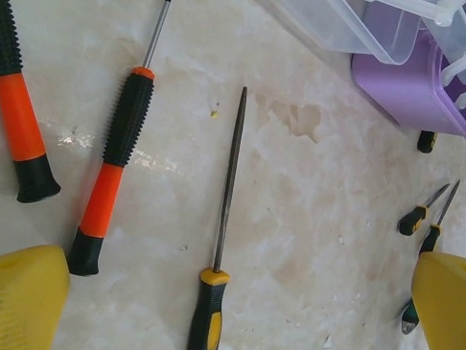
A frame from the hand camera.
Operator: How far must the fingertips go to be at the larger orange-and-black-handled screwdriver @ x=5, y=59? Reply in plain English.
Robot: From the end effector fingertips to the larger orange-and-black-handled screwdriver @ x=5, y=59 it is 11.0 cm.
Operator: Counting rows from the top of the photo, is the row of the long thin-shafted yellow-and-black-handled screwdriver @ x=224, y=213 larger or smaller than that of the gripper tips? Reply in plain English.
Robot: The row number is smaller for the long thin-shafted yellow-and-black-handled screwdriver @ x=224, y=213.
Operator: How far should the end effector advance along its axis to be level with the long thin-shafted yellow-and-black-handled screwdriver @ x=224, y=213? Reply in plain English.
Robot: Ignoring sideways offset, the long thin-shafted yellow-and-black-handled screwdriver @ x=224, y=213 is ahead of the fingertips along the gripper's axis by 11.5 cm.
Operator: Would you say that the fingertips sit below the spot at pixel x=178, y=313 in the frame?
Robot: No.
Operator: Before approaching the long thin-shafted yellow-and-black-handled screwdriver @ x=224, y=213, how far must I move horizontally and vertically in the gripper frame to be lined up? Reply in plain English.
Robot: To line the gripper up with the long thin-shafted yellow-and-black-handled screwdriver @ x=224, y=213 in its own frame, it should move 1.0 cm to the left and 7.4 cm down.
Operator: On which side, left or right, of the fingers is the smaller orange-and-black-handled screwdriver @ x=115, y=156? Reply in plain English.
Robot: In the photo, the smaller orange-and-black-handled screwdriver @ x=115, y=156 is found to the left of the gripper.
